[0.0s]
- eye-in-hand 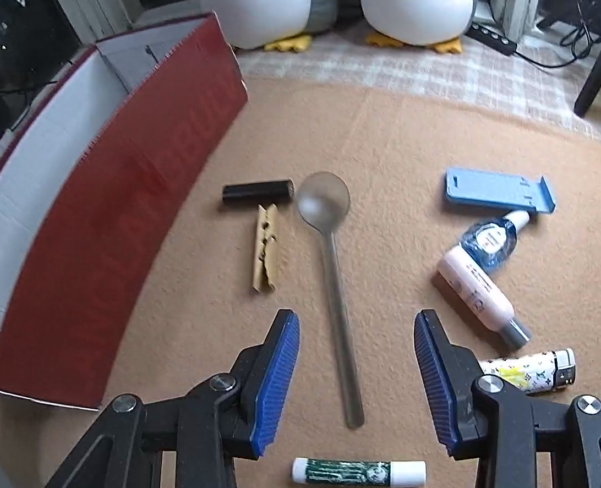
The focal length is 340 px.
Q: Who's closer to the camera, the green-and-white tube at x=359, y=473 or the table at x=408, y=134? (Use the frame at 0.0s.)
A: the green-and-white tube
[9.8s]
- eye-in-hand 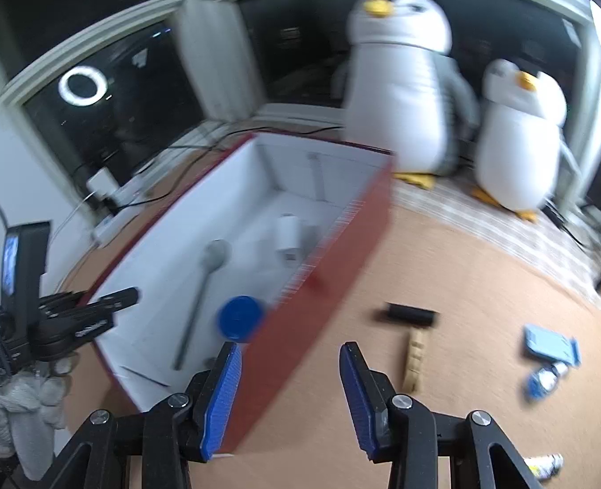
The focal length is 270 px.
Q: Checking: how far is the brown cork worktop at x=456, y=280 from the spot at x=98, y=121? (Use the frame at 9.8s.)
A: 66.4 cm
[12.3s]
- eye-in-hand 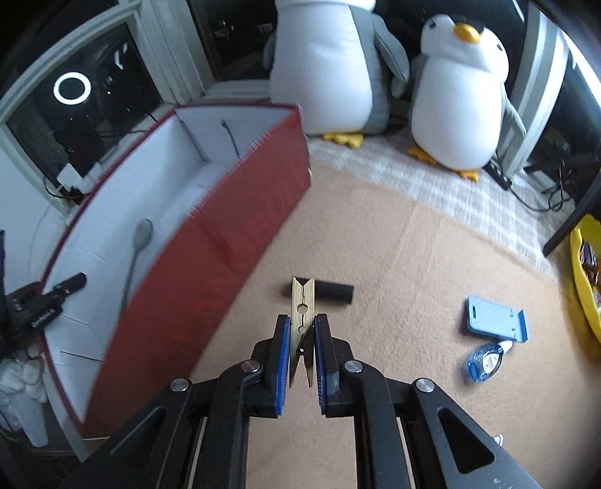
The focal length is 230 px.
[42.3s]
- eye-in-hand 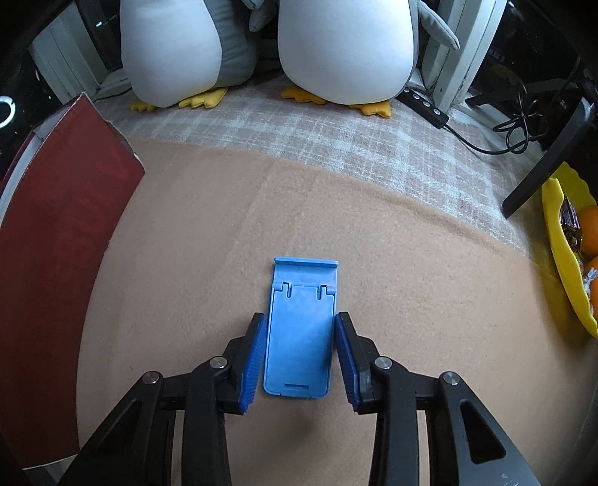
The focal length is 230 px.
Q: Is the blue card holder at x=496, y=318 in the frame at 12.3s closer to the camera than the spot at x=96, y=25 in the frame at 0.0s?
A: yes
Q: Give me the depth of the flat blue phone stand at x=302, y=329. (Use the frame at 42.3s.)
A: 11.8 cm
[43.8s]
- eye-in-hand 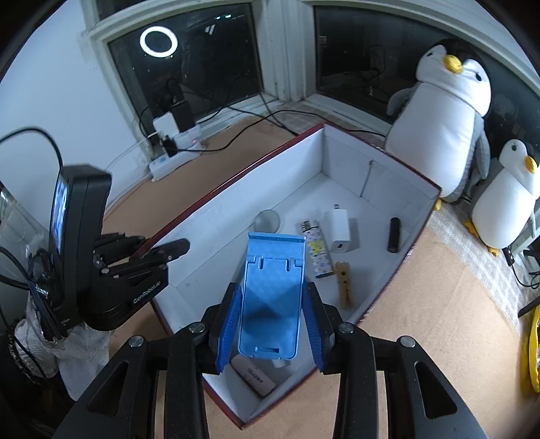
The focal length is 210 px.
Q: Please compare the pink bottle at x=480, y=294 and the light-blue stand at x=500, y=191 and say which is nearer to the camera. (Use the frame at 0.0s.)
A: the pink bottle
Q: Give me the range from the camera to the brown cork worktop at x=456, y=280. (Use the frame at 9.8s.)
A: 25.9 cm
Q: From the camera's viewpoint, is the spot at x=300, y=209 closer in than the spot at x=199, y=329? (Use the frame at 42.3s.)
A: no
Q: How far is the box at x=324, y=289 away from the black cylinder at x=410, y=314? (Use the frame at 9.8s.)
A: 9.2 cm
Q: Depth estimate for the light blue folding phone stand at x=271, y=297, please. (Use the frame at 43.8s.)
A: 12.1 cm
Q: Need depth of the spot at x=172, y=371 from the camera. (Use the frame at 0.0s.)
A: 21.0 cm
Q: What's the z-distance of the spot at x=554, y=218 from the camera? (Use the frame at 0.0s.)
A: 19.1 cm
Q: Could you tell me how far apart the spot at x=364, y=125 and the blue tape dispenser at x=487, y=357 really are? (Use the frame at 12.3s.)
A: 29.5 cm
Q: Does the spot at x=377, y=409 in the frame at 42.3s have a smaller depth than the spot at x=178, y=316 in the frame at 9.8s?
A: yes
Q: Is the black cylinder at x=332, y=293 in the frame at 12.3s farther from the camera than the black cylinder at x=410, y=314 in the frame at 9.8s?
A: no
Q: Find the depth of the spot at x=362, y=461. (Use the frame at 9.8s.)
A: 16.8 cm
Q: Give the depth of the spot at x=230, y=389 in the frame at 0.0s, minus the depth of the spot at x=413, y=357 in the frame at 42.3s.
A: -3.9 cm
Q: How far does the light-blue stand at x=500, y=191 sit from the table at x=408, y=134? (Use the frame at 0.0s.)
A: 8.8 cm
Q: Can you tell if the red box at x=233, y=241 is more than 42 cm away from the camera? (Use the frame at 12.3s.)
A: no
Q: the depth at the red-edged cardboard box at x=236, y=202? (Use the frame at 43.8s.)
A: 24.9 cm
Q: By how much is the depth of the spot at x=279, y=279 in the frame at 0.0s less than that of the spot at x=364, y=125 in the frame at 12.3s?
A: 3.7 cm
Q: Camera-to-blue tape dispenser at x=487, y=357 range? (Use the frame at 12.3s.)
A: 13.4 cm
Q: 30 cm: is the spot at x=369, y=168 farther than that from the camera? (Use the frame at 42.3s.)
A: no
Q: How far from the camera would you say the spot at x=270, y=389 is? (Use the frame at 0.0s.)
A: 8.2 cm
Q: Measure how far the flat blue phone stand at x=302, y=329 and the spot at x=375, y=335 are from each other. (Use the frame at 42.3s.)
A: 4.3 cm
